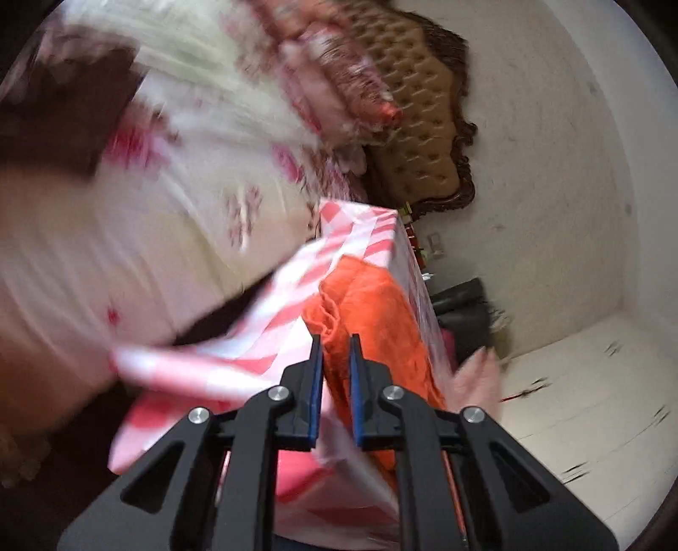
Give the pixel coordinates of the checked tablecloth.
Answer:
(263, 339)

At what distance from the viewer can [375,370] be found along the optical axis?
0.09m

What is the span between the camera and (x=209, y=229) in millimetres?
338

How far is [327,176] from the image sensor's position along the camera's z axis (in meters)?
0.92

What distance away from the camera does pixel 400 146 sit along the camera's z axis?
4.693ft

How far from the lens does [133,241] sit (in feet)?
0.71

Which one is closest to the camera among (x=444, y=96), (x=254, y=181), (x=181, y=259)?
(x=181, y=259)

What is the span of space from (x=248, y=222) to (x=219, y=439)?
1.355ft

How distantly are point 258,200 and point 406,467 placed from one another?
496 millimetres

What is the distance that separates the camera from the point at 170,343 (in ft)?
0.81

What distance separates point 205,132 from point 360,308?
1.317ft

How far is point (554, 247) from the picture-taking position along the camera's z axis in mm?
1398

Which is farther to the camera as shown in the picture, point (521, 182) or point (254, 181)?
point (521, 182)

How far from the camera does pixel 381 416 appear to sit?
0.07 metres

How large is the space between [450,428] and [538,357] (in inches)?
88.30

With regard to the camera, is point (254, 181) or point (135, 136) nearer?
point (135, 136)

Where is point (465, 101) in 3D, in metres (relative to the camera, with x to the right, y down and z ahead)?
(0.834, -1.158, 1.272)

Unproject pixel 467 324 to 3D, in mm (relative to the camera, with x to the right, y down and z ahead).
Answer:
(775, 272, 1410)
